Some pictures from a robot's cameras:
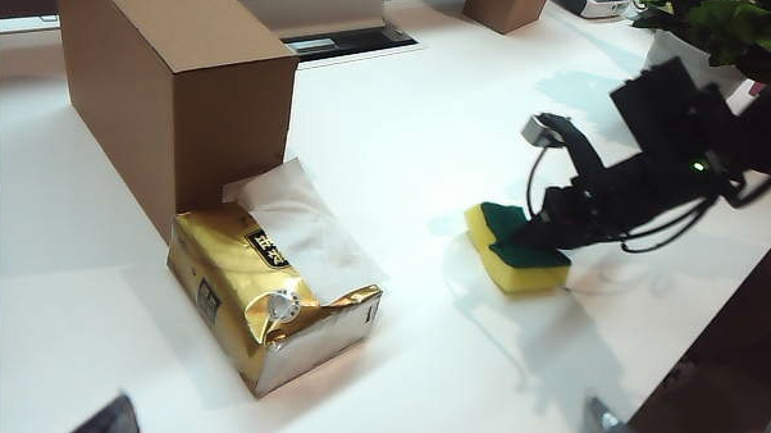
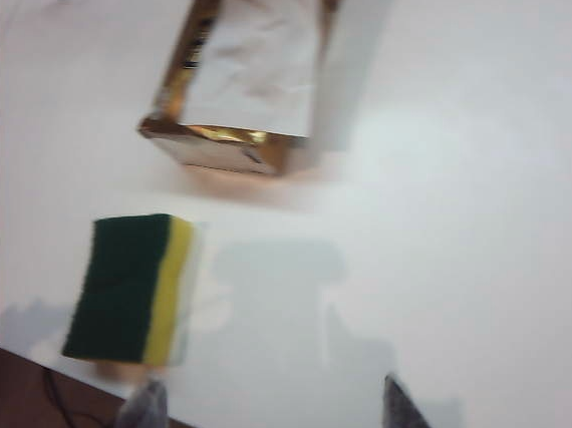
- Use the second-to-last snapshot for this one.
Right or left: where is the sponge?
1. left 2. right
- 2
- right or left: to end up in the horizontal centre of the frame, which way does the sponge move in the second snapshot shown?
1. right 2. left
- 1
